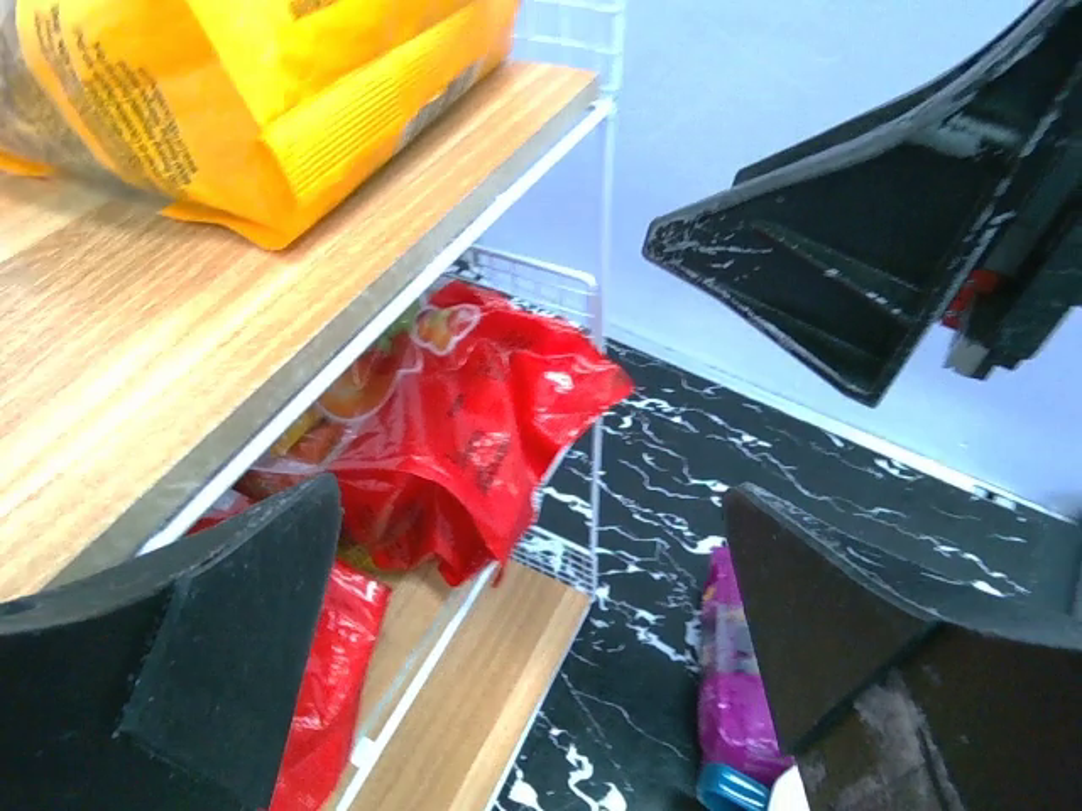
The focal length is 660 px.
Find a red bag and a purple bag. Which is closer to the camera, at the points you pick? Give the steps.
Red bag: pixel (442, 431), depth ≈ 24.9 cm
Purple bag: pixel (737, 739), depth ≈ 39.8 cm
Depths: 24.9 < 39.8
Closer: red bag
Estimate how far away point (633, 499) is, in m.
0.597
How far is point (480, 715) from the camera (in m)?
0.468
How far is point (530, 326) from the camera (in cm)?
28.7
